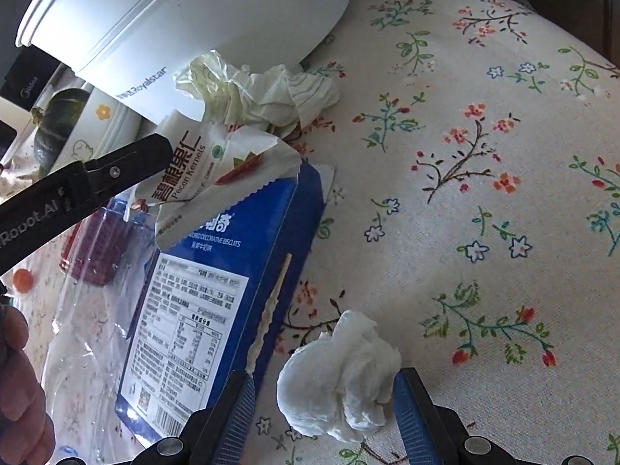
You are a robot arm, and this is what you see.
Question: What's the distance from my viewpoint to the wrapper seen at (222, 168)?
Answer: The camera is 16.6 cm from the wrapper seen at (222, 168).

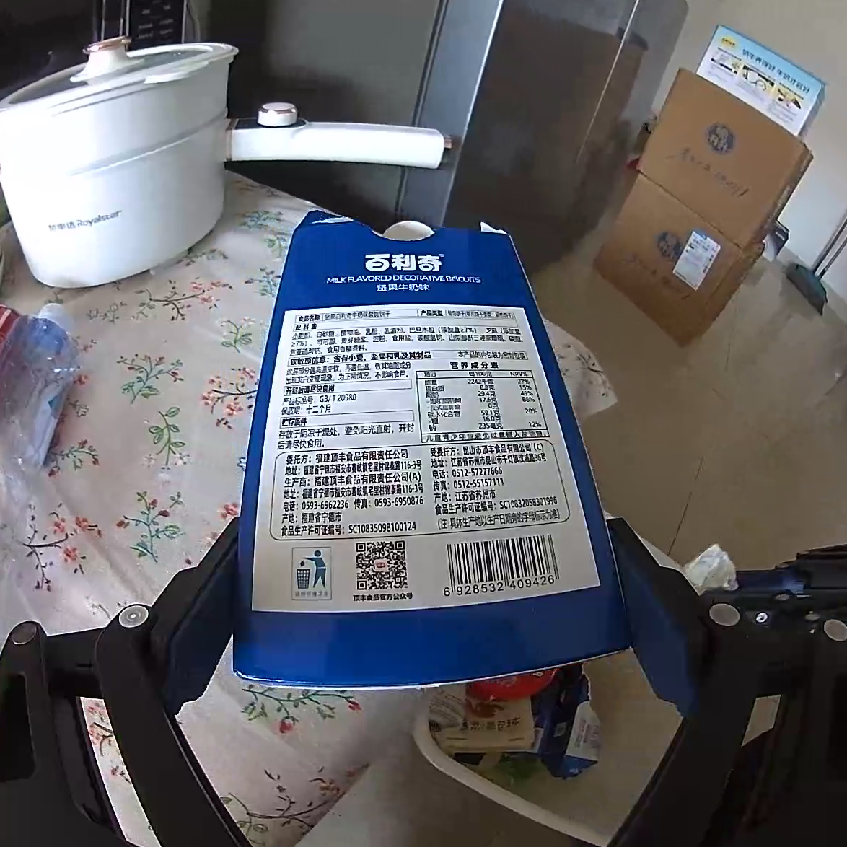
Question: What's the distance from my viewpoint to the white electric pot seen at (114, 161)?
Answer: The camera is 21.5 cm from the white electric pot seen at (114, 161).

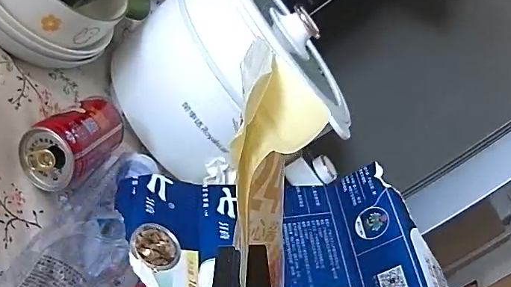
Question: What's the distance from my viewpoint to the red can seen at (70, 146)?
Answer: The camera is 29.9 cm from the red can seen at (70, 146).

